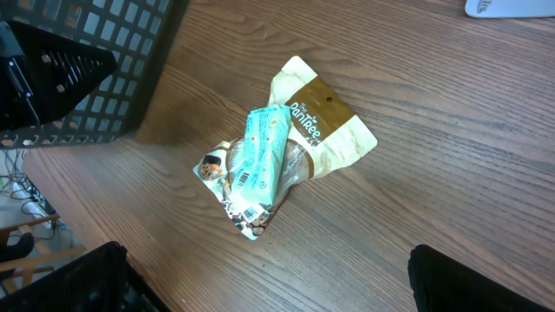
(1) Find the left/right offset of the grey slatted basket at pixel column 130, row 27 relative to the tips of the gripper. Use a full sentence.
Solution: With respect to the gripper tips, the lateral displacement of the grey slatted basket is 0.218 metres left.
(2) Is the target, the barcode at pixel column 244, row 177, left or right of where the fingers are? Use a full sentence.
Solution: The side of the gripper that the barcode at pixel column 244, row 177 is on is the left.
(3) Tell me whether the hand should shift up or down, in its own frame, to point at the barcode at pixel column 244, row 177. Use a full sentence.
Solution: In the gripper's frame, the vertical direction toward the barcode at pixel column 244, row 177 is down.
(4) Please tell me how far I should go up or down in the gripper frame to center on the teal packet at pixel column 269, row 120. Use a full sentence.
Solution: In the end effector's frame, the vertical correction needed to align with the teal packet at pixel column 269, row 120 is 0.033 metres down.
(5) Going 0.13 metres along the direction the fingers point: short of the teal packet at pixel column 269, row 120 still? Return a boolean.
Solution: true
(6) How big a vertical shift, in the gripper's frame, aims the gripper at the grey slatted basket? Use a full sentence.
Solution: The gripper's vertical error to the grey slatted basket, expressed in its own frame, is 0.072 metres up.
